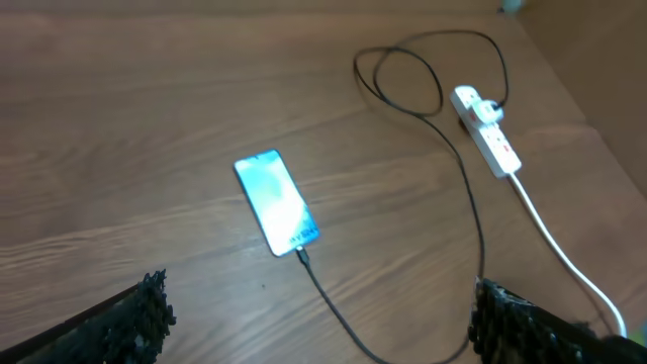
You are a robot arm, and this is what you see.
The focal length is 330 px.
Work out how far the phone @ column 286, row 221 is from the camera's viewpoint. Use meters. approximately 0.484 meters
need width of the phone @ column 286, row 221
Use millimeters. approximately 74 millimeters
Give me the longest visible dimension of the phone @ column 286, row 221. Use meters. approximately 0.155 meters
